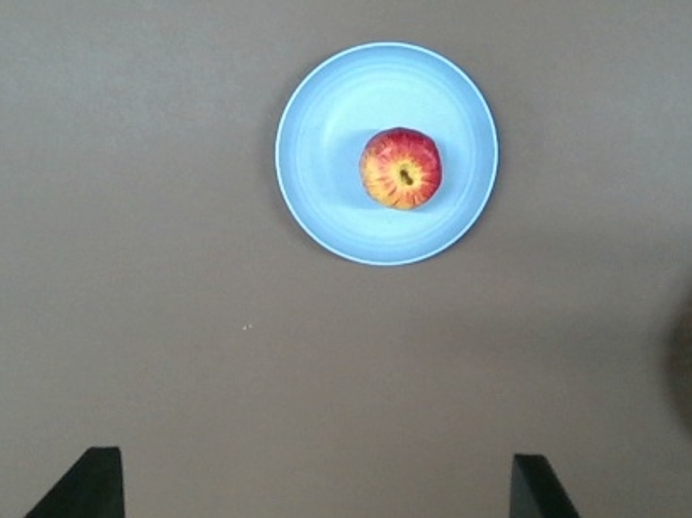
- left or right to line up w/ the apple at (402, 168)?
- Right
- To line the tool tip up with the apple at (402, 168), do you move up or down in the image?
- Up
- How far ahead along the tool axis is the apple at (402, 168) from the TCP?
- Roughly 15.7 inches
